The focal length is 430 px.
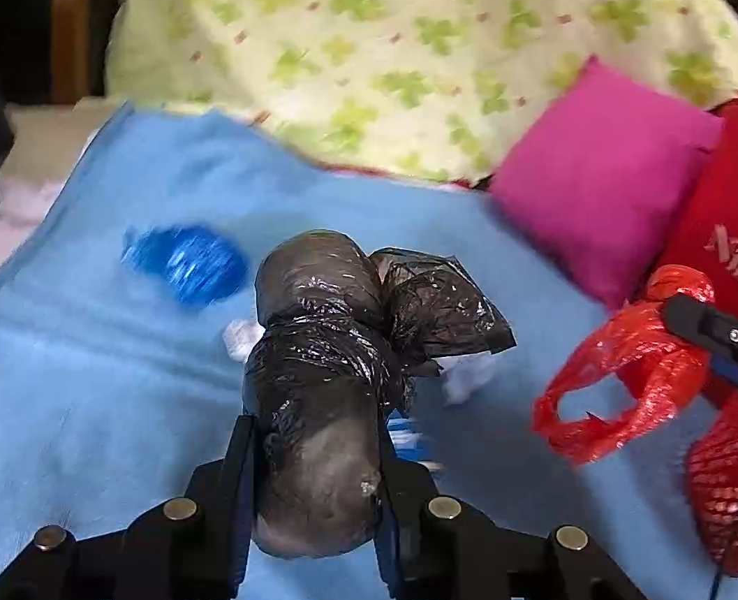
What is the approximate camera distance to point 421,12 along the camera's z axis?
822 millimetres

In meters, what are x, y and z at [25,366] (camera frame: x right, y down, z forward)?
(-0.252, 0.048, 0.238)

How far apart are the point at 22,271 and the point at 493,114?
3.078ft

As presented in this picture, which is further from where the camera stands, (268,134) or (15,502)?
(268,134)

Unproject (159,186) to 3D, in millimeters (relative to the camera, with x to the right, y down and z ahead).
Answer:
(-269, -153, 497)

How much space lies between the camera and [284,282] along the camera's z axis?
13.1cm

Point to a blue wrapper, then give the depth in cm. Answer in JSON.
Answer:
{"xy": [188, 260], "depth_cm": 31.5}

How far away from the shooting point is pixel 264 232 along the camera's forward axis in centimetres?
46.9

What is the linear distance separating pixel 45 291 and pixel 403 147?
710 mm

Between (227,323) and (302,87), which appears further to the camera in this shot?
(302,87)

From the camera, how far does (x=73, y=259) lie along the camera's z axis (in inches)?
13.95

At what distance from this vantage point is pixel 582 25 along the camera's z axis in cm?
64.2

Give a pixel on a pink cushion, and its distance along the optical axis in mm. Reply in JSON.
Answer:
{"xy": [603, 180], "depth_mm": 512}

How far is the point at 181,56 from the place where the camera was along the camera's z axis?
790 mm

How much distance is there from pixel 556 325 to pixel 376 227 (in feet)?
0.82

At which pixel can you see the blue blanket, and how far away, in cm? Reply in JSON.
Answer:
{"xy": [62, 398], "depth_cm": 23.0}

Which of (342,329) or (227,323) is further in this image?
(227,323)

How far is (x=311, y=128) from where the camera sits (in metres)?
0.77

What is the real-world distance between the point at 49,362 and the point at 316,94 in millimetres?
711

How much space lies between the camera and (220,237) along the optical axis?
33.7cm
